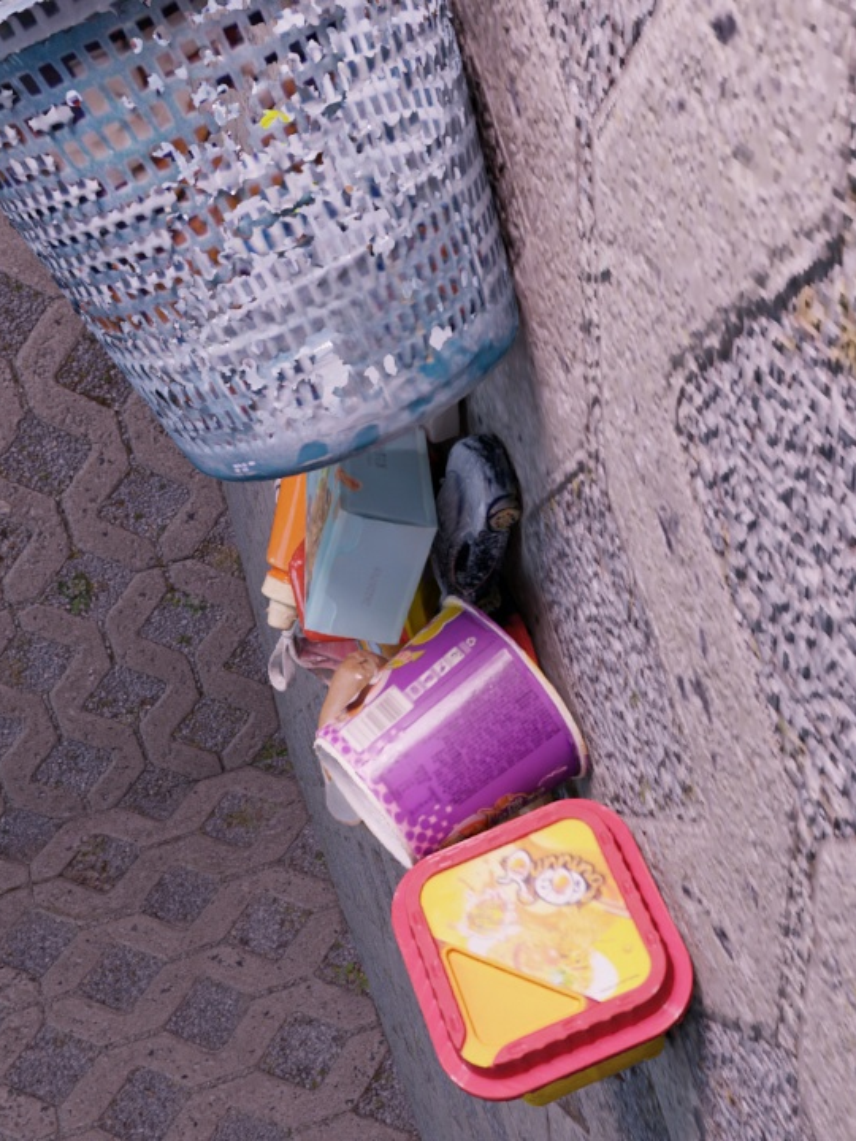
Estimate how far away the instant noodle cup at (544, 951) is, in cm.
67.2
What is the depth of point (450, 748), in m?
0.657
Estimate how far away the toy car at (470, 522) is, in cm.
72.1
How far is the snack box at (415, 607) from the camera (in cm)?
90.1
